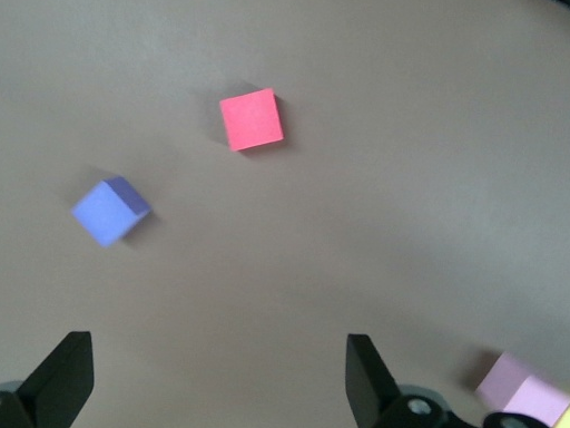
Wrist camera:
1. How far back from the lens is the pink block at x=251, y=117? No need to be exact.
The depth at the pink block at x=251, y=117 is 20 inches.
